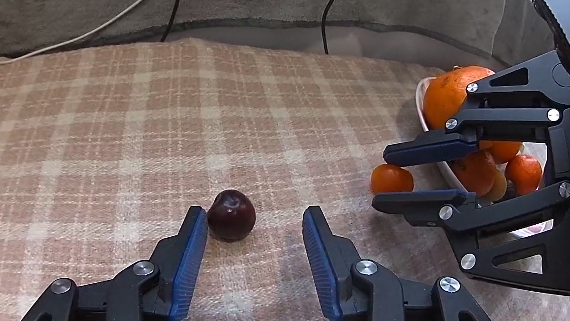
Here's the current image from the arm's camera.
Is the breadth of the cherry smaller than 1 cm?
Nope
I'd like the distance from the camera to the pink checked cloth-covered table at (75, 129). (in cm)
15.2 cm
